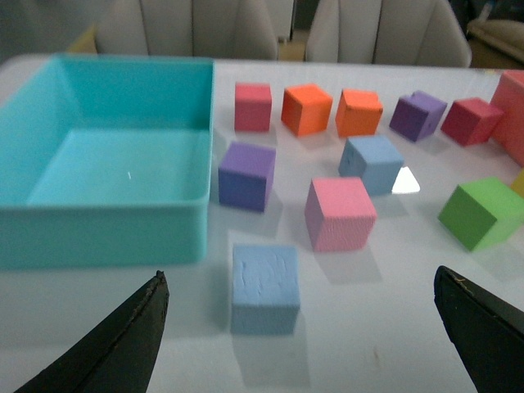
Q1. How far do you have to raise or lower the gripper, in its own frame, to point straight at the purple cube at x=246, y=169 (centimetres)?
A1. down by 8.8 cm

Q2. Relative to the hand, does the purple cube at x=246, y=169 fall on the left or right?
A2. left

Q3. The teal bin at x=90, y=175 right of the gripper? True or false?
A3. false

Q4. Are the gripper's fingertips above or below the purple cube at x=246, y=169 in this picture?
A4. below

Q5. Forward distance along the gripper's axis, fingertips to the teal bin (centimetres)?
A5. 32.6 cm

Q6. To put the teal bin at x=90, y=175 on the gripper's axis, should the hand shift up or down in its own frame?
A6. down

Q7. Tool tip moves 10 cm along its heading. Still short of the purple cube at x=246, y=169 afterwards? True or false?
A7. true

